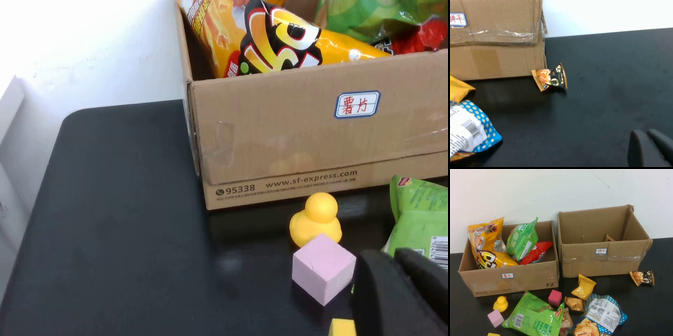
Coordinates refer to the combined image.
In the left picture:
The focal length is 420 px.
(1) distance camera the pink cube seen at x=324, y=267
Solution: 0.348 meters
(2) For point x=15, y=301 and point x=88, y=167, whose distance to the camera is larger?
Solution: point x=88, y=167
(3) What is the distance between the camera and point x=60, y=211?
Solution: 0.466 meters
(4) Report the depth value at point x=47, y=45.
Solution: 0.554 meters
